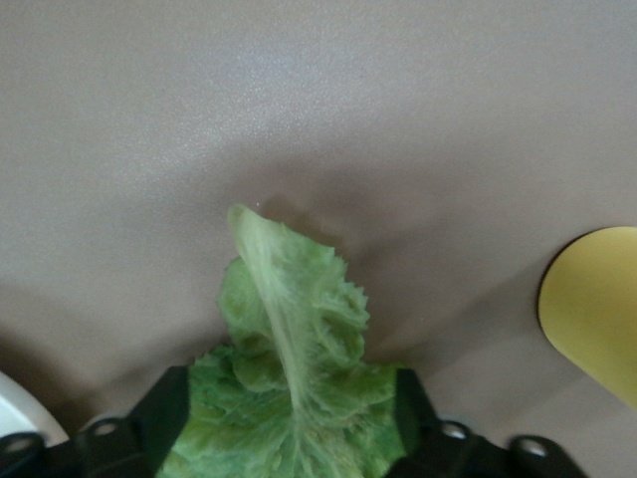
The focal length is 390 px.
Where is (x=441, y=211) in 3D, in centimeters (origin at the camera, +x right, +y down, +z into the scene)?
(5.1, -1.2, 16.3)

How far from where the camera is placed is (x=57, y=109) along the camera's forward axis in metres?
0.15

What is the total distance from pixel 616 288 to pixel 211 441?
0.17 m

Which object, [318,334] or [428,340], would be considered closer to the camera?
[318,334]

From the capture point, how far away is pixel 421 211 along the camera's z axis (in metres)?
0.16

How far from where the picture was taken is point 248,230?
140 millimetres

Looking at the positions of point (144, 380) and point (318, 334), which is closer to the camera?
point (318, 334)

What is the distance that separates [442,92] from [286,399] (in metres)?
0.14

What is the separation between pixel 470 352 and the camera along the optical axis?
0.18 metres

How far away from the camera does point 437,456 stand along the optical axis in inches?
3.78

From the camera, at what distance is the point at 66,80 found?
0.481 feet

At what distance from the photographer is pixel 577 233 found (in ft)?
0.55

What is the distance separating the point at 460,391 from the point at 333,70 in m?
0.15

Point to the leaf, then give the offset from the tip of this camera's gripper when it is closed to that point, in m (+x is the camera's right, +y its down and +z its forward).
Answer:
[289, 340], offset (-0.001, -0.022, -0.016)

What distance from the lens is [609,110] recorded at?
0.512 ft

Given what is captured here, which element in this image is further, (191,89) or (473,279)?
(473,279)

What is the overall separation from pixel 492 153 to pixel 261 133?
0.311ft

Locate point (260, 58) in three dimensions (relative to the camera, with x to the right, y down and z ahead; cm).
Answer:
(-2.3, -7.0, 14.7)
